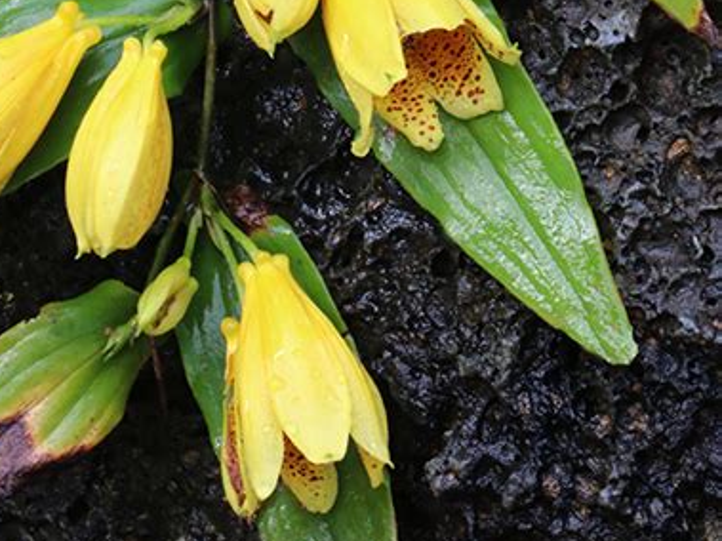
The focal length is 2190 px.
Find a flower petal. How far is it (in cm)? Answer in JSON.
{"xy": [256, 395], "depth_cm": 33.7}
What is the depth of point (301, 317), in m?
0.34
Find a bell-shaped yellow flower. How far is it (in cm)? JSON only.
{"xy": [292, 397], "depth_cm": 33.4}
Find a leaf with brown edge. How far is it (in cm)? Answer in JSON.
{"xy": [35, 397], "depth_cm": 36.5}
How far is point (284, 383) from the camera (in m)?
0.34
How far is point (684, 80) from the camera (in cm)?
35.8
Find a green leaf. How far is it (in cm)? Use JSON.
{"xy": [484, 153], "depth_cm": 34.7}
